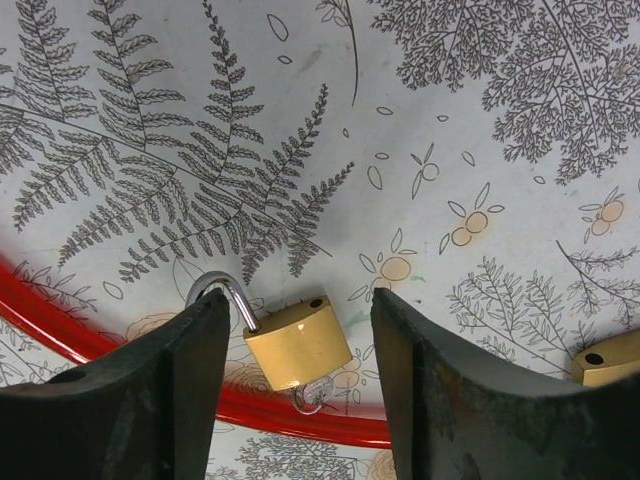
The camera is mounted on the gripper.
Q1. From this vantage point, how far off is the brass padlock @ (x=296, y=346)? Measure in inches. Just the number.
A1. 6.7

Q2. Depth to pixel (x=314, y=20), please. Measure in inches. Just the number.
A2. 5.1

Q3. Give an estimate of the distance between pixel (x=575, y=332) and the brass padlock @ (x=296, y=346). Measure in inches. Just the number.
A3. 5.6

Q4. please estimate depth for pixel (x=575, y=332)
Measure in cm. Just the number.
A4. 21.5

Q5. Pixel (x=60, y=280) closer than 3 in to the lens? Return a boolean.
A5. False

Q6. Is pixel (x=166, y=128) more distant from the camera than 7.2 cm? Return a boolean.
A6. True

